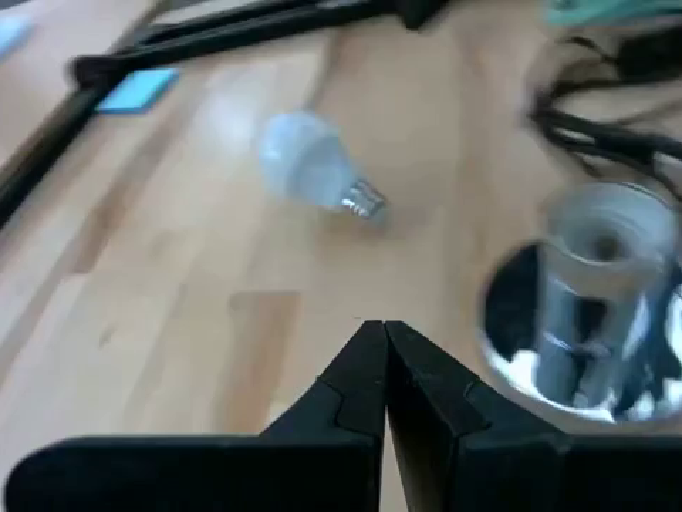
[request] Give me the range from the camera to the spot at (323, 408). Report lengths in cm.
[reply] 6.4 cm.
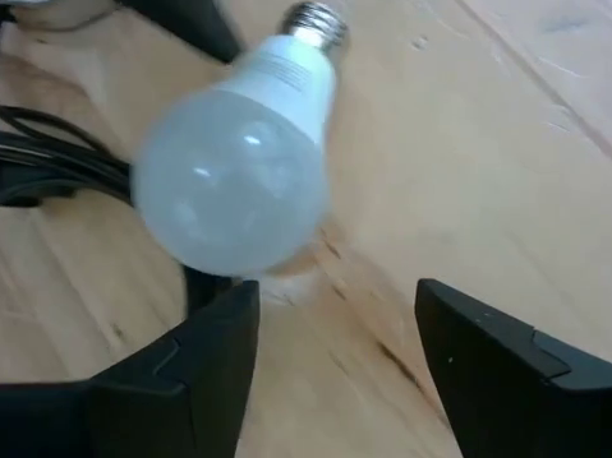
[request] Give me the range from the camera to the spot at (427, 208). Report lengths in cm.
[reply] 14.6 cm.
